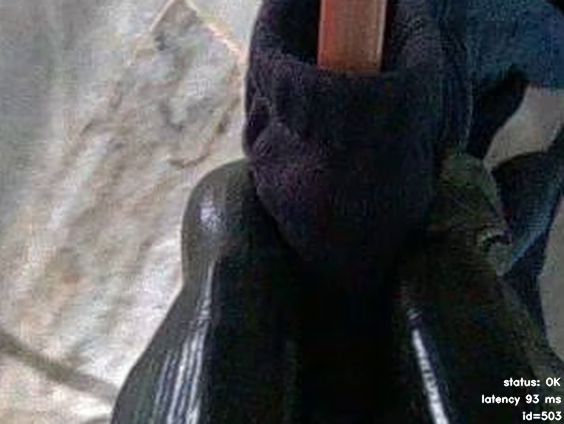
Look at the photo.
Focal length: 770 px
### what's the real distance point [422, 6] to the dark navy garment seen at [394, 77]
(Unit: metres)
0.012 meters.

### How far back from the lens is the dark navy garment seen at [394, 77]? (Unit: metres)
0.069 meters.

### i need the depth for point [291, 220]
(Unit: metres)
0.072 meters.

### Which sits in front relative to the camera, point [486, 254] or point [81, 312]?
Point [486, 254].

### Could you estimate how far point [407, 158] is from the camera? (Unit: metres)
0.070 meters.

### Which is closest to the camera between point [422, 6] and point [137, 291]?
Point [422, 6].

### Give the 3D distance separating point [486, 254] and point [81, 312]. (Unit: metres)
0.817 meters.

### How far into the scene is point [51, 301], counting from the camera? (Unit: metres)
0.855 meters.

